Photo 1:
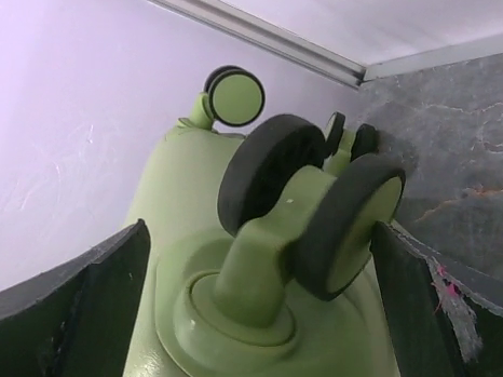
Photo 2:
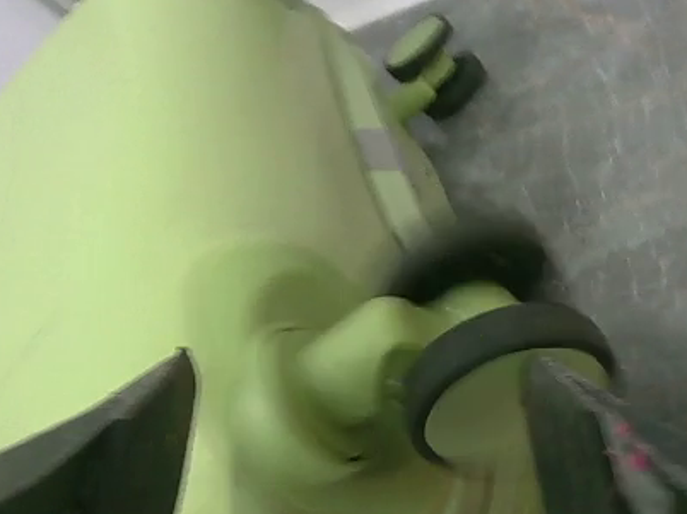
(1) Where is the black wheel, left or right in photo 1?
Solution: right
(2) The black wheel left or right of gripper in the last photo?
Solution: right
